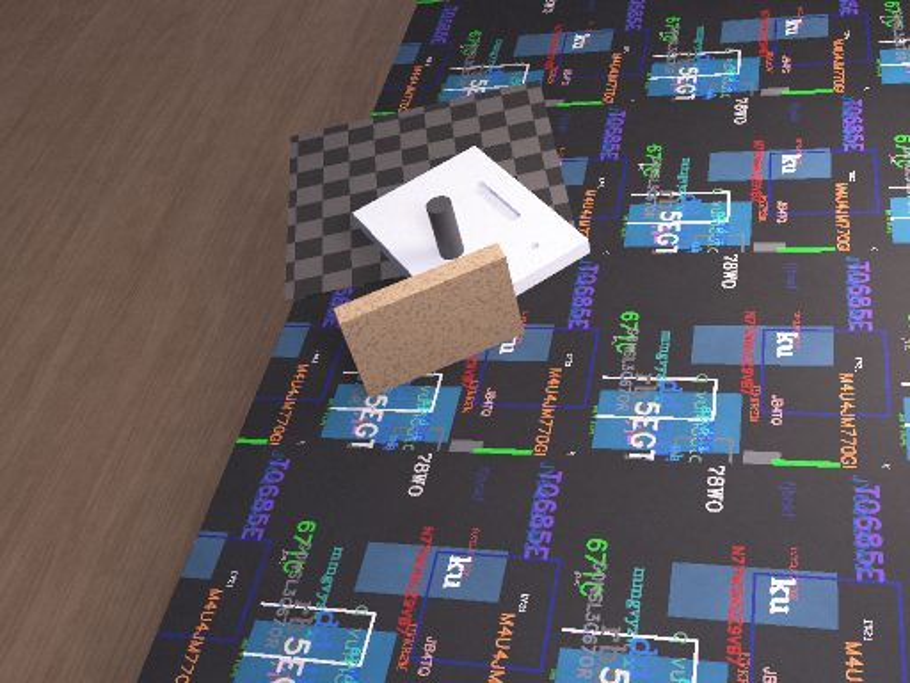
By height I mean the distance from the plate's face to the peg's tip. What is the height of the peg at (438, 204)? 6 cm.
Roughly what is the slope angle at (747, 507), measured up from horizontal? 0 degrees.
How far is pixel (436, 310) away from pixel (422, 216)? 21 cm.
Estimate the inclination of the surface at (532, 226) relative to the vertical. 90 degrees.
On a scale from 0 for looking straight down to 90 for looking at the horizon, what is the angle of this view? 45 degrees.
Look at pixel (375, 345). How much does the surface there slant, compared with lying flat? 90 degrees.
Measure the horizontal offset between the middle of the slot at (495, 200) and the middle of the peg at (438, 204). 8 cm.
